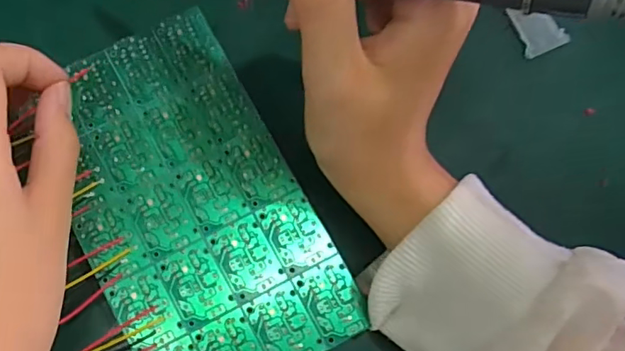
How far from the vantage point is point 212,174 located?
0.248 meters

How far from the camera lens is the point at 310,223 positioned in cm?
25.2

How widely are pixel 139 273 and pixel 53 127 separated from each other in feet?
0.248

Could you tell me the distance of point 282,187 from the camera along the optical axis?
25.4cm

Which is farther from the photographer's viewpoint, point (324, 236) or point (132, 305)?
point (324, 236)

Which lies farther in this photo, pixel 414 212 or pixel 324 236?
pixel 324 236

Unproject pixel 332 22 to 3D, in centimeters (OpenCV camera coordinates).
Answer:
(0.5, -4.8, 18.2)

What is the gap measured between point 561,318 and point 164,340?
15.2 cm

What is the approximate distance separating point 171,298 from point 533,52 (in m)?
0.224

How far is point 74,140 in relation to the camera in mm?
200

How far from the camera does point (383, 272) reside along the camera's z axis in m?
0.233

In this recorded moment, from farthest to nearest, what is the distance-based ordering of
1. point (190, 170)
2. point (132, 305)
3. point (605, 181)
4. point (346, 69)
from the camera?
point (605, 181) > point (190, 170) > point (132, 305) > point (346, 69)

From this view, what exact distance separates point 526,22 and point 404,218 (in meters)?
0.144

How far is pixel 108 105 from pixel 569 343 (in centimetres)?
21.2

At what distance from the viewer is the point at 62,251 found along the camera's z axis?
18.8 centimetres

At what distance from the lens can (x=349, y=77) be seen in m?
0.192

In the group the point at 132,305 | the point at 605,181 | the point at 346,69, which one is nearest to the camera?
the point at 346,69

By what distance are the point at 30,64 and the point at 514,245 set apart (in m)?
0.201

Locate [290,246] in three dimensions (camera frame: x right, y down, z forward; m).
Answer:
(-0.011, 0.033, 0.247)

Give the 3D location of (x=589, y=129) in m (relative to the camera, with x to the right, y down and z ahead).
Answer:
(0.135, -0.021, 0.310)

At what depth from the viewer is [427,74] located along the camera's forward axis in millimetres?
206

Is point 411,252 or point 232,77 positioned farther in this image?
point 232,77

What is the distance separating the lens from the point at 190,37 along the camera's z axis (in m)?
0.263
